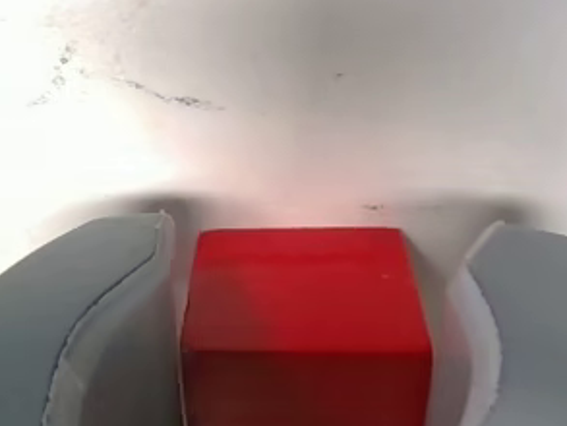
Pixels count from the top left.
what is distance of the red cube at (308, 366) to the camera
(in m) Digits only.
0.121

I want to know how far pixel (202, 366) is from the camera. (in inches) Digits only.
4.8

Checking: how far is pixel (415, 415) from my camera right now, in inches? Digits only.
4.9

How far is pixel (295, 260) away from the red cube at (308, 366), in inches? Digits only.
1.1

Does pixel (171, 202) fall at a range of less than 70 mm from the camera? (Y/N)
N

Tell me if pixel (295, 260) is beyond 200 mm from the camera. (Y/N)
N

